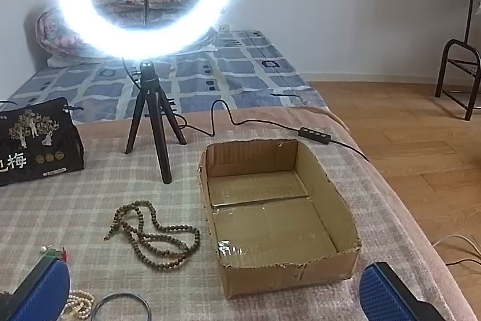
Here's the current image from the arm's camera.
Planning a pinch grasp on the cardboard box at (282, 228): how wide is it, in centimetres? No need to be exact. 19 cm
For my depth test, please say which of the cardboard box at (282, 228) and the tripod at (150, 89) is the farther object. the tripod
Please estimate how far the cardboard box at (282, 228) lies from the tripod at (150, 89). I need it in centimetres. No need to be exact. 31 cm
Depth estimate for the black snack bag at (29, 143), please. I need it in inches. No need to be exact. 23 in
